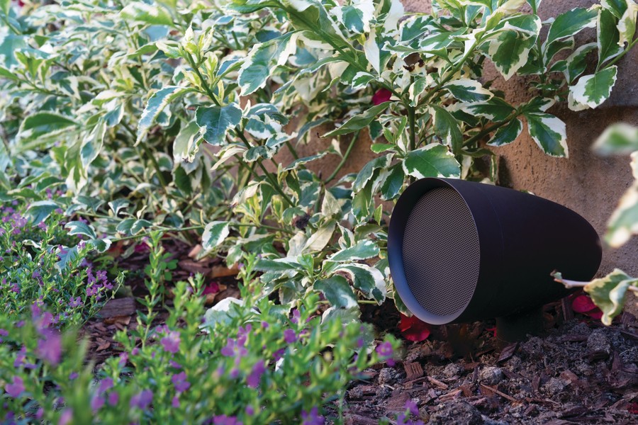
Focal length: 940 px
Ignore everything else; how wide is the variegated leaf near (265,61)? approx. 0.033 m
Tell me which is bigger: the speaker grille mesh or the small green leaf near (359,120). the speaker grille mesh
From where this photo was taken, how far away is the variegated leaf near (265,61)? approx. 1.056 m
Range to the plant stem near (344,157)? approx. 1.292 m
From end to end, how long is the variegated leaf near (265,61)? approx. 0.089 m
Give me the longest visible dimension of the wood chip near (498,392). approx. 0.041 m
